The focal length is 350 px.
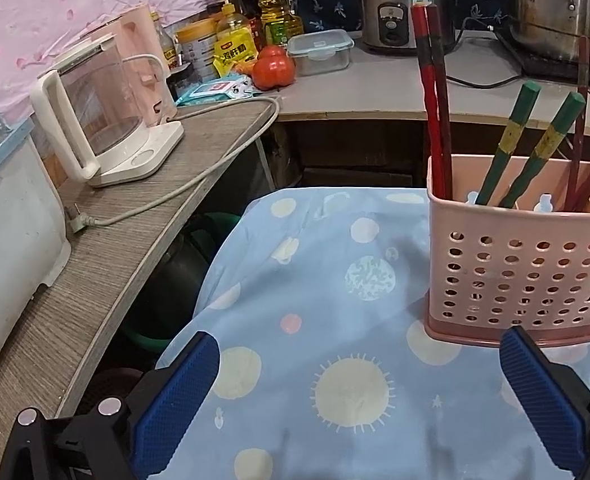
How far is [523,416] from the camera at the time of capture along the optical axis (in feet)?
0.649

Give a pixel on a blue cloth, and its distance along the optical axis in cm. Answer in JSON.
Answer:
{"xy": [356, 303], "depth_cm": 31.9}

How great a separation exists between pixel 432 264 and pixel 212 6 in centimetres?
99.0

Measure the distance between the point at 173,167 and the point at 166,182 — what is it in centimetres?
4.0

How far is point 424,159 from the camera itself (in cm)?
66.9

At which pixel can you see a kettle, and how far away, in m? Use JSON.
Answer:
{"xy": [97, 123], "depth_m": 0.446}

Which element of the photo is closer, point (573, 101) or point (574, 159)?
point (573, 101)

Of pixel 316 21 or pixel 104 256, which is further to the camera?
pixel 316 21

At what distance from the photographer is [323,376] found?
0.905 ft

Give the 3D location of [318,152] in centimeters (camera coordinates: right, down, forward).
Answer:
(5.2, -19.8, 77.2)

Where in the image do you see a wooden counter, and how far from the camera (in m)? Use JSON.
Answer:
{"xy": [92, 258], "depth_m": 0.373}

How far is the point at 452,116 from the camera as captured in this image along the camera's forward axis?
0.485 meters

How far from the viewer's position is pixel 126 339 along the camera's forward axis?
58.2cm

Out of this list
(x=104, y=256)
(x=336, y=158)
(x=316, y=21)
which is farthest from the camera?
(x=316, y=21)

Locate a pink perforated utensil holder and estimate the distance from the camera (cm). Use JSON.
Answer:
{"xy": [531, 267], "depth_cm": 18.5}

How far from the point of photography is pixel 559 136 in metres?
0.114

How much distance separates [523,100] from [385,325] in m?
0.229

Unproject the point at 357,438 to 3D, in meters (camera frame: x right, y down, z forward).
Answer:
(0.041, 0.152, 0.230)

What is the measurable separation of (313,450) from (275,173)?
0.657 m

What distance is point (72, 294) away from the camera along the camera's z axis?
336mm

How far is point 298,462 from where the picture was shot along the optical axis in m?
0.227
